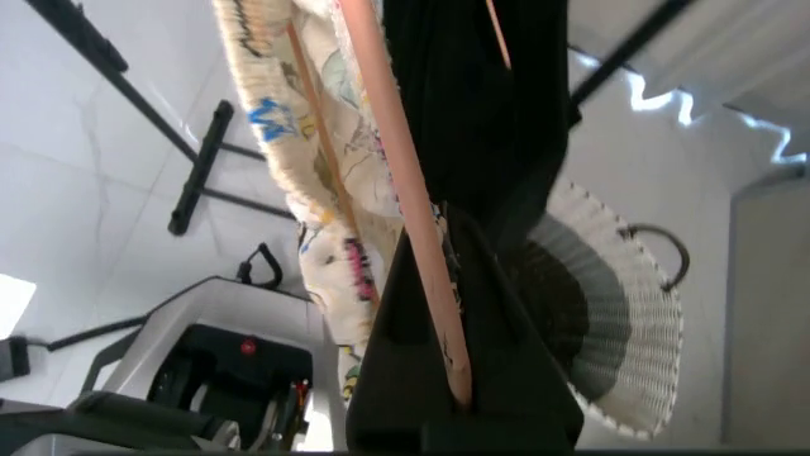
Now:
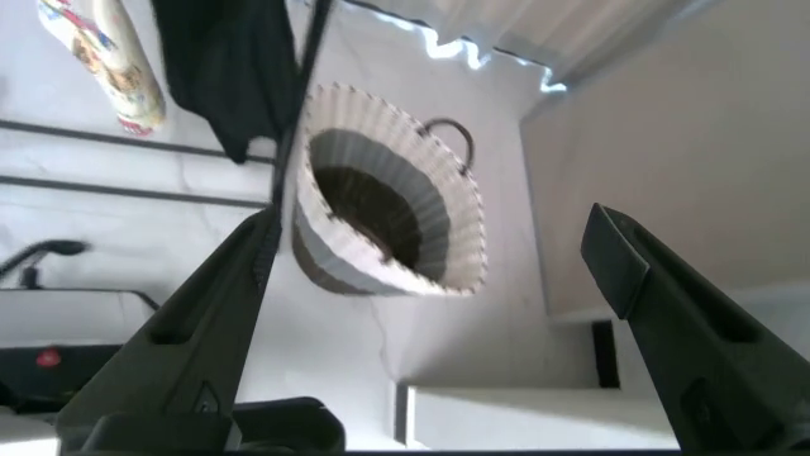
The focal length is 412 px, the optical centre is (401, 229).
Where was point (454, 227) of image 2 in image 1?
[637, 339]
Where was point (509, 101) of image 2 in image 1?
[723, 170]
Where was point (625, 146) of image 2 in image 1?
out of view
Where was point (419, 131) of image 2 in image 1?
[621, 231]
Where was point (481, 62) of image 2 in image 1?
[695, 119]
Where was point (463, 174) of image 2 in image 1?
[667, 290]
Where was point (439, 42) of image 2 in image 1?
[648, 92]
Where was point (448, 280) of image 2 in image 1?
[618, 402]
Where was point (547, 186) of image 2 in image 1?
[758, 288]
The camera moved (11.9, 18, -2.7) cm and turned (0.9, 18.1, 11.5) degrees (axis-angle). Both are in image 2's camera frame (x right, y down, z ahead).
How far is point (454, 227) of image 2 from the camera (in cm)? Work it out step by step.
Match in image 1: (637, 339)
Lens distortion: small
Corrected for the turn = (637, 339) rotated by (-0.9, -18.1, -11.5) degrees = (503, 301)
Parallax in y = 301 - 227 = 74 px
Pixels from centre = 301 - 229 = 72 px
Depth = (focal length * move down - pixels from centre * move ahead) / parallax = (412 * 18 - 72 * (-2.7)) / 74 = (7416 - (-194.4)) / 74 = 7610.4 / 74 = 102.8 cm
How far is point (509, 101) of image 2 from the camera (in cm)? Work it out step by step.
Match in image 1: (723, 170)
Lens distortion: small
Corrected for the turn = (723, 170) rotated by (-0.9, -18.1, -11.5) degrees = (537, 144)
Parallax in y = 144 - 101 = 43 px
Pixels from centre = 144 - 229 = -85 px
Depth = (focal length * move down - pixels from centre * move ahead) / parallax = (412 * 18 - (-85) * (-2.7)) / 43 = (7416 - 229.5) / 43 = 7186.5 / 43 = 167.1 cm
